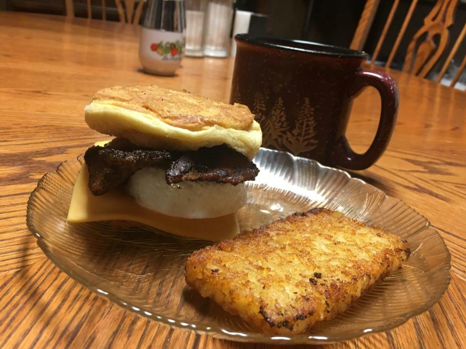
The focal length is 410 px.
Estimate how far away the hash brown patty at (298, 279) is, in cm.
16.5
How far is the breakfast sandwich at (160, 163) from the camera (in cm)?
20.5
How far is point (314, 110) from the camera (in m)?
0.294
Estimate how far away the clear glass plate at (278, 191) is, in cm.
17.8
